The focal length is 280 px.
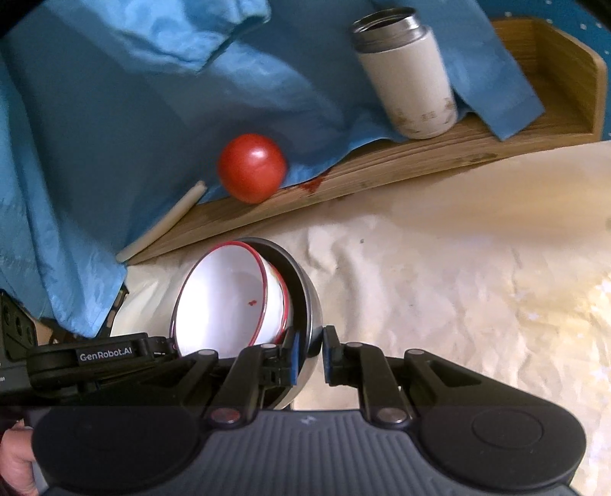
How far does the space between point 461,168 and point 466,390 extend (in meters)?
0.204

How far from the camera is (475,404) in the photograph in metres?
0.053

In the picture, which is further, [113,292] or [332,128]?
[113,292]

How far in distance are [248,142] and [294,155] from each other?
0.056 meters

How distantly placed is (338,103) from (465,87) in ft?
0.409

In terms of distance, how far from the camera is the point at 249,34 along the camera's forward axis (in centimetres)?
18.4

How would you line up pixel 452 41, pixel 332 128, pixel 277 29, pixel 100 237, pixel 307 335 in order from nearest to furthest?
pixel 307 335 → pixel 452 41 → pixel 277 29 → pixel 332 128 → pixel 100 237

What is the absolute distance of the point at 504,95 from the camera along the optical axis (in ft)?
0.541

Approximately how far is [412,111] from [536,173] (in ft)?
0.374

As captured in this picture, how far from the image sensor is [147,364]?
14.4 centimetres

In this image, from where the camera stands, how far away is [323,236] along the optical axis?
0.996ft

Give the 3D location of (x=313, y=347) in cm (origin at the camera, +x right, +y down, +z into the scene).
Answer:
(0.2, 4.0, 13.1)

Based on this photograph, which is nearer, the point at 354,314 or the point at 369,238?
the point at 354,314

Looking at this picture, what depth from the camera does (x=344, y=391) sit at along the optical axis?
21.8 centimetres

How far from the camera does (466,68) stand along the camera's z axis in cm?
17.5

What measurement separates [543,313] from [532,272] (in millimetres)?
36

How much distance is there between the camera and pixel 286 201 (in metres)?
0.271

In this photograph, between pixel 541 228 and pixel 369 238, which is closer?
pixel 541 228

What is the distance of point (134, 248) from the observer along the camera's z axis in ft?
1.327

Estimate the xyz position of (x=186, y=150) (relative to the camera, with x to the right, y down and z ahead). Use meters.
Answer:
(-0.155, -0.142, 0.307)

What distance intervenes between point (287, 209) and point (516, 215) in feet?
0.715

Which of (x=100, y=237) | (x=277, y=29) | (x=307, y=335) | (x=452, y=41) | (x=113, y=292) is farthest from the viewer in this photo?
(x=113, y=292)

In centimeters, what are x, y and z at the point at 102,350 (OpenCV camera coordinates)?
(-11.9, 4.9, 12.4)
